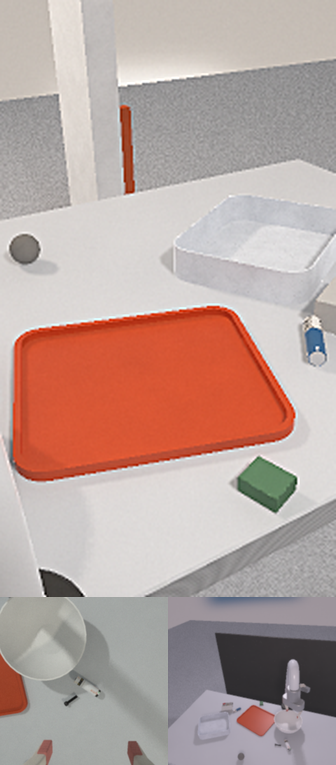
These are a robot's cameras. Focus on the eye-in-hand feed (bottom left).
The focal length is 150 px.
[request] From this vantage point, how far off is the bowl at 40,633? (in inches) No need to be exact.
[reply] 15
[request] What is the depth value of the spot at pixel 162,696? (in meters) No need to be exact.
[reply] 0.39
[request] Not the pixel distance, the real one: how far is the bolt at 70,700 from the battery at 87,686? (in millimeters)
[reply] 63
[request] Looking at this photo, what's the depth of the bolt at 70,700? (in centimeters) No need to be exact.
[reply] 40
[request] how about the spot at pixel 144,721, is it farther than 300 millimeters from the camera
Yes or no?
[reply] yes
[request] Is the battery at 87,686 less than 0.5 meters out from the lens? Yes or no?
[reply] yes
